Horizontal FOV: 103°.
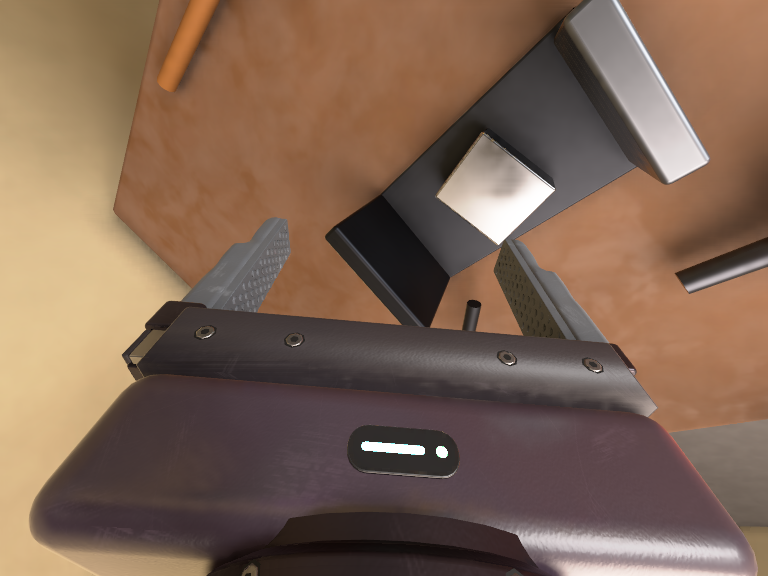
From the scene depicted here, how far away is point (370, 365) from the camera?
0.222ft

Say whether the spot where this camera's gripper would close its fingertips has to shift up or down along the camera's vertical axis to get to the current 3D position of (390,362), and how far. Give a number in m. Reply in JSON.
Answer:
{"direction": "down", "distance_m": 0.039}

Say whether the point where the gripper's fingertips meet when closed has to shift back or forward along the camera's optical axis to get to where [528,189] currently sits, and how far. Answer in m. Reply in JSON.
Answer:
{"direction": "forward", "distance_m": 0.036}

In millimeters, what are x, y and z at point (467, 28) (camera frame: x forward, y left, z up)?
(196, -53, 166)

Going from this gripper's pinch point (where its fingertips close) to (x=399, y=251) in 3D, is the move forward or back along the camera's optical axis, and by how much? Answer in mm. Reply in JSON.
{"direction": "forward", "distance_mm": 80}

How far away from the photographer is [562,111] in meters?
0.20

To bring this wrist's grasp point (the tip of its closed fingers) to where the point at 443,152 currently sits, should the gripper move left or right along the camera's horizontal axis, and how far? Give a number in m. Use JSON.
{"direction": "right", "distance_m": 0.040}

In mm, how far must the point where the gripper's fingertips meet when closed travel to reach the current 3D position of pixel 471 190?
86

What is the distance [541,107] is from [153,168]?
413 mm

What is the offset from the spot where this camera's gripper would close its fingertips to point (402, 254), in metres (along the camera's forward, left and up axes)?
(0.081, -0.009, 0.004)

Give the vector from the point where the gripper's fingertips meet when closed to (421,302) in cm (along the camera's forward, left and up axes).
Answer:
(6.8, -2.3, -3.3)

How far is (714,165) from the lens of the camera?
0.19 metres

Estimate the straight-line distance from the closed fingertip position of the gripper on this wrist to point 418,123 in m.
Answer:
0.13

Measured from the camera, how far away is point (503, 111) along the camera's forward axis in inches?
8.14

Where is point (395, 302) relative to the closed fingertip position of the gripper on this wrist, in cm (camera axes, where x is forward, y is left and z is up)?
(5.3, -0.2, -3.3)

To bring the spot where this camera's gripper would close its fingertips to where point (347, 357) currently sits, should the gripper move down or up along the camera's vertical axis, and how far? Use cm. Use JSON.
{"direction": "down", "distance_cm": 3.8}

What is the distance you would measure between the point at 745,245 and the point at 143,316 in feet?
1.97

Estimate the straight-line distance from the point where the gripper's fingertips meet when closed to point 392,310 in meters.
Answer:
0.07

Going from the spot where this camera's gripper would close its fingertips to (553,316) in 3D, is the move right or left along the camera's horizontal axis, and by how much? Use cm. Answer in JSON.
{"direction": "right", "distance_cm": 5.5}

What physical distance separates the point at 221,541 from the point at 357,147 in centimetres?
26.8
